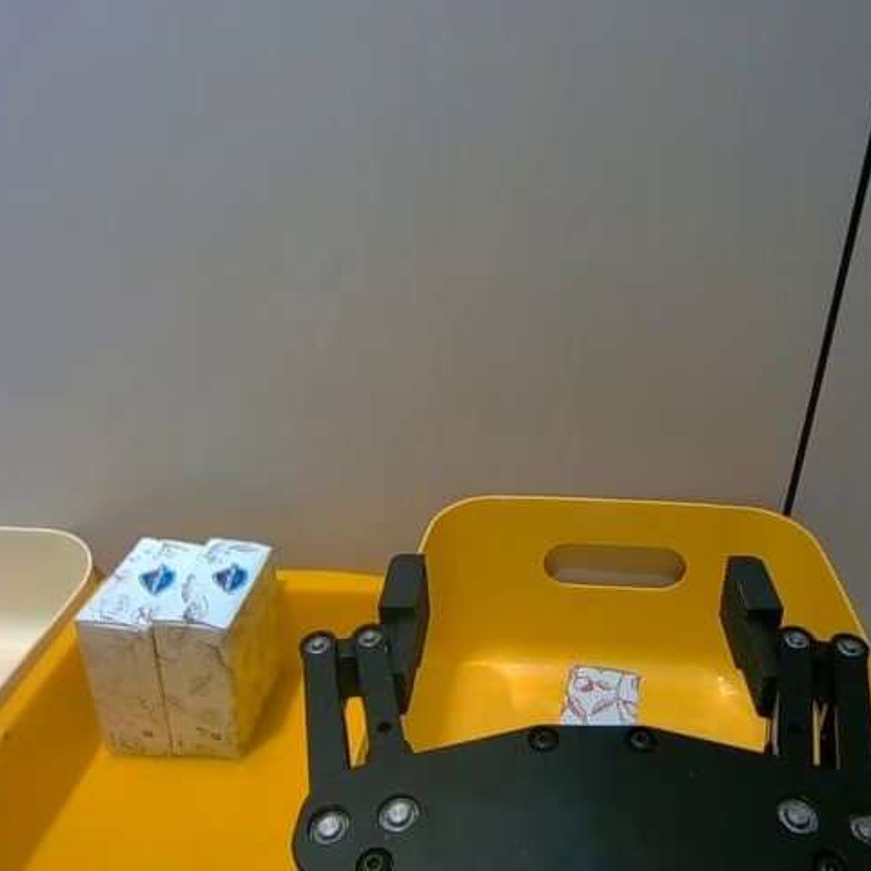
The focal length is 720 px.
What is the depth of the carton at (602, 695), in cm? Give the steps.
Physical size ≈ 3.6 cm
Edges: (563, 695), (637, 695)
Size in pixels = 637 − 563 = 74 px
Distance from the camera = focal length × physical size ÷ size in pixels = 720 × 3.6 ÷ 74 = 35.0 cm
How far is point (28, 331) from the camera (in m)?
0.36
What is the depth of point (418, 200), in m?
0.31
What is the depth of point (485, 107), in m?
0.29
